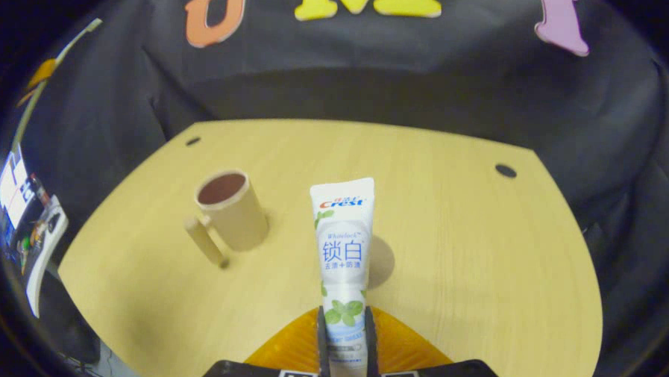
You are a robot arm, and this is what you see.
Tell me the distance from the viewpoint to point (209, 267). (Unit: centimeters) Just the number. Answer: 28.6
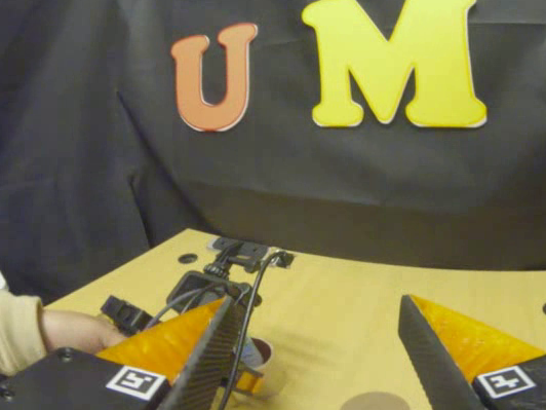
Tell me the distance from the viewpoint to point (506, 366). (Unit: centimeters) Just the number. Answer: 7.5
